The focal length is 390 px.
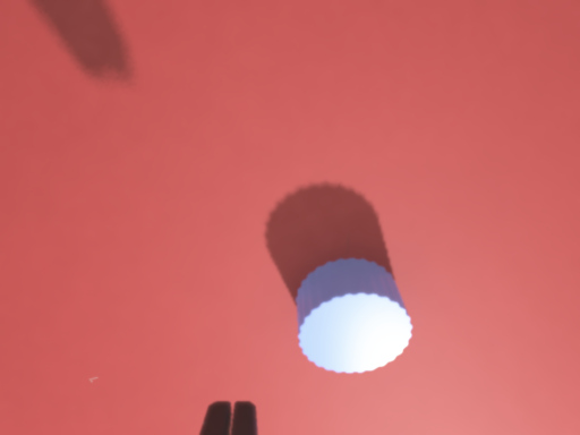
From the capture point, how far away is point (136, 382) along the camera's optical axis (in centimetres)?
16.7

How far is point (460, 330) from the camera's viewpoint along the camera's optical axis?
0.510 ft

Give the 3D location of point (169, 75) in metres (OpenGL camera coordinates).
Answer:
(-0.032, 0.038, -0.103)

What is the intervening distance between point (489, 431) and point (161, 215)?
191 mm

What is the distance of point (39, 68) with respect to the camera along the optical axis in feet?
0.332

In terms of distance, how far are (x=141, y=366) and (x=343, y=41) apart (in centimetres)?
14.6

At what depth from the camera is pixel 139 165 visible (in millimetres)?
116

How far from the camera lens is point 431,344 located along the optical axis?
0.160 meters

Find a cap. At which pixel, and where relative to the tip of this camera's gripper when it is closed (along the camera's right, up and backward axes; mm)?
[351,316], offset (35, 18, -23)

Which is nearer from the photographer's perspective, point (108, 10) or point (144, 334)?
point (108, 10)

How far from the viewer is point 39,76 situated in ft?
0.335

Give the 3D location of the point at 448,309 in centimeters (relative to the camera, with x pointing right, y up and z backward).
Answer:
(6.1, -3.6, -15.0)

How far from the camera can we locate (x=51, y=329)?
149 mm

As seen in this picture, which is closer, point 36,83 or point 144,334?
point 36,83

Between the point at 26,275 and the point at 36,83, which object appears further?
the point at 26,275

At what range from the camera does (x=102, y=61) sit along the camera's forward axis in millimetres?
101

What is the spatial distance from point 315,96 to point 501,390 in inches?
6.29

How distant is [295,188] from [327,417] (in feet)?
0.403
